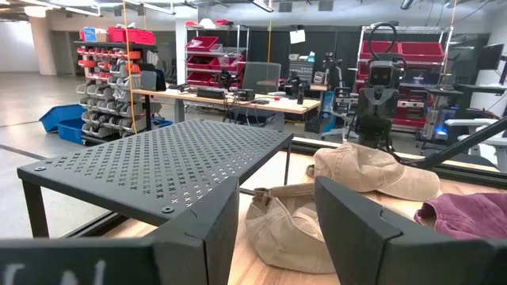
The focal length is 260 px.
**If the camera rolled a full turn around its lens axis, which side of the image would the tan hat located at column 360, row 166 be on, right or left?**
Right.

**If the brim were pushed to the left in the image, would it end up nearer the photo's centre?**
Yes.

